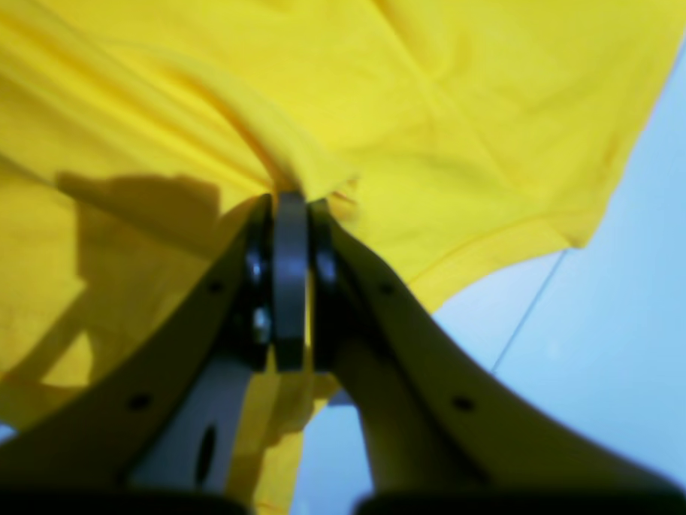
Quick one: point column 668, row 378 or point column 136, row 201, which is farther out from the camera? point column 668, row 378
I need to know if point column 321, row 456 is closer than 0.3 m to the camera. Return a boolean. true
Which of point column 86, row 188 or point column 492, row 318 is the shorter distance from the camera? point column 86, row 188
camera to point column 74, row 311 distance pls
Use metres. 0.124
How far away does point column 379, row 28 sit from the point where this was shot? Use metres. 0.136
Kindly provide the distance between point column 321, row 456 and point column 492, row 318. Use metres. 0.093
Based on this photo, what's the distance between point column 86, row 188 and point column 136, row 201? Use metres. 0.015
Report the point-to-point distance between point column 379, row 28 and point column 74, row 311. Use metres. 0.135
